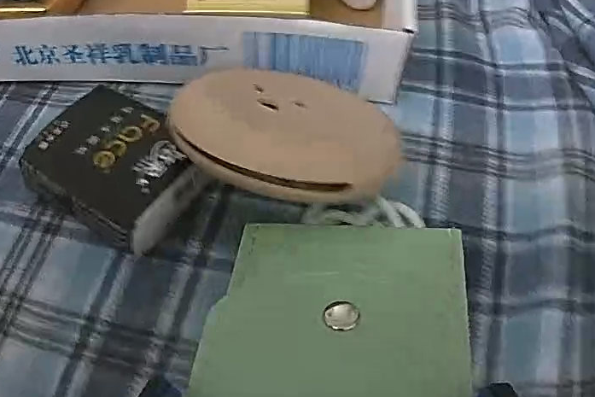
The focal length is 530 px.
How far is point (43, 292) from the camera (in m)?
0.166
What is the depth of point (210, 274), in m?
0.175
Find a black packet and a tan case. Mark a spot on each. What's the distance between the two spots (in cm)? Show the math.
Black packet: pixel (109, 161), depth ≈ 16.9 cm
Tan case: pixel (284, 135), depth ≈ 15.6 cm
Difference in the image plane ≈ 6.2 cm
Depth difference = 16.9 - 15.6 = 1.3 cm
Distance = √(difference in the image plane² + depth difference²) = √(6.2² + 1.3²) = 6.3 cm
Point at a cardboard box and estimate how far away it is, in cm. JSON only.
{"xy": [187, 53], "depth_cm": 19.9}
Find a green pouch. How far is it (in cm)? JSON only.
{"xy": [332, 392], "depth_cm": 11.7}
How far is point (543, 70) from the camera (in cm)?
24.0
